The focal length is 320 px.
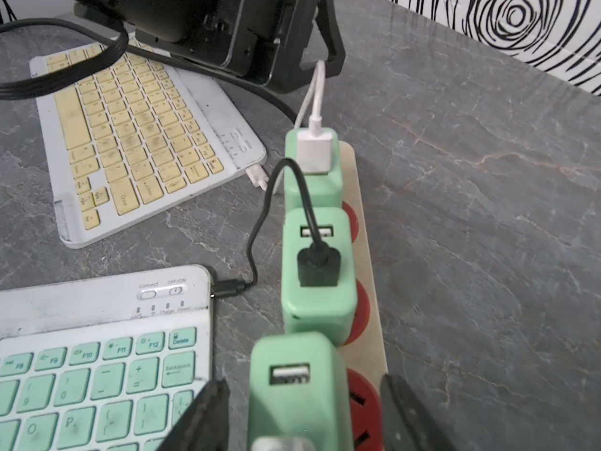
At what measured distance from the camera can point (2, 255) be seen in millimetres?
207

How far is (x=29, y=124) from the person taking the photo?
0.28 meters

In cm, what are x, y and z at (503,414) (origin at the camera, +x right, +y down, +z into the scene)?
(9.9, 8.5, 15.8)

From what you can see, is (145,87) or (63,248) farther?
(145,87)

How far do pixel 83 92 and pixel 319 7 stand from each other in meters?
0.24

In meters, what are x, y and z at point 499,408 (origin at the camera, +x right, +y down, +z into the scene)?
(0.097, 0.083, 0.159)

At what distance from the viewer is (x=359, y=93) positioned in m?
0.30

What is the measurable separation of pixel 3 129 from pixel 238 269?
0.25m

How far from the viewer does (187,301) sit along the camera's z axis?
0.18 metres

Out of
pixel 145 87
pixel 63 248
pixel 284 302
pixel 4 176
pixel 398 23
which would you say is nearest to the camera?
pixel 284 302

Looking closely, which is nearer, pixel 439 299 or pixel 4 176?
pixel 439 299

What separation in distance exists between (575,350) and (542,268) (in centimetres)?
4.6

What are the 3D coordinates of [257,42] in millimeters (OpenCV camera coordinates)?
(-22, -86, 156)

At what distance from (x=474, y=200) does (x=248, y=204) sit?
0.16 meters

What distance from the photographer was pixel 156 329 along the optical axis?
0.580ft

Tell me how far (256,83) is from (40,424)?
0.18 meters

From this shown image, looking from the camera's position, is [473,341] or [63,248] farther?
[63,248]

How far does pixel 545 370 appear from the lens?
0.550 ft

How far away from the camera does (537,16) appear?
33.2cm

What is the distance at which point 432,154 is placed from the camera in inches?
9.95

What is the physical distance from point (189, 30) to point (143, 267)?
13.1 cm

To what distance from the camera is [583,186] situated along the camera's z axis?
0.23 metres

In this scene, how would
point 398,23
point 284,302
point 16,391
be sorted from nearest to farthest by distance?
point 284,302
point 16,391
point 398,23
